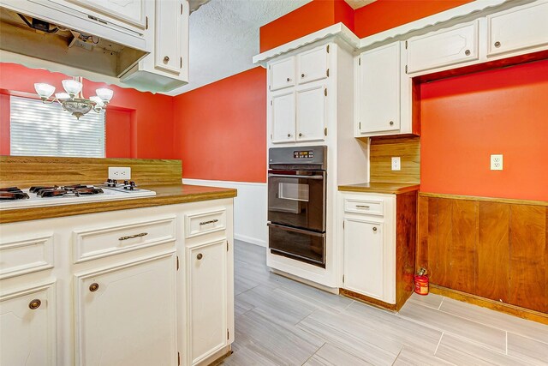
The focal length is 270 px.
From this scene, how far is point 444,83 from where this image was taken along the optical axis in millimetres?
2361

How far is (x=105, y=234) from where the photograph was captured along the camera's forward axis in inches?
41.9

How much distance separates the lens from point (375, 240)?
7.03 ft

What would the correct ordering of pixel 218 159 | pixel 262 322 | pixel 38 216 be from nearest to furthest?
pixel 38 216
pixel 262 322
pixel 218 159

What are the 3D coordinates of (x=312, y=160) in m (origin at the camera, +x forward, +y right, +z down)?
(2.39, 0.33, -0.20)

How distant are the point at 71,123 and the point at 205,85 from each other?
224cm

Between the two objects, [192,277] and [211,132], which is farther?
[211,132]

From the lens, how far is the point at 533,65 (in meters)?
1.97

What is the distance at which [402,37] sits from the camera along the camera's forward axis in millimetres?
2268

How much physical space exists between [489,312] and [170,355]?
230cm

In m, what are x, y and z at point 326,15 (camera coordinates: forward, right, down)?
(2.36, 0.46, -1.45)

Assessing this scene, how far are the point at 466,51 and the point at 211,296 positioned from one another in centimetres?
240

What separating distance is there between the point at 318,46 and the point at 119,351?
247 centimetres

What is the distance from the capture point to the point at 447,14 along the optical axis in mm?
2000

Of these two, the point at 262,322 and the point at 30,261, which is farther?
the point at 262,322

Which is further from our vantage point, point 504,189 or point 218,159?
point 218,159

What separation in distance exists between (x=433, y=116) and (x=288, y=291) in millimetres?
2040

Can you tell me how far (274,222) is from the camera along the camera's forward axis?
8.91 ft

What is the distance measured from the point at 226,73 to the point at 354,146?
8.73 ft

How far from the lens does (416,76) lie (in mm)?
2234

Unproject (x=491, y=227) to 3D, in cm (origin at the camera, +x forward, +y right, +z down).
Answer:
(214, 171, 35)

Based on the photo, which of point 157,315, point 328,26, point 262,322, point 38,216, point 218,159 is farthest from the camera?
point 218,159

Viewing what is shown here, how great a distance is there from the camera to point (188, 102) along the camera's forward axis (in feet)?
17.4
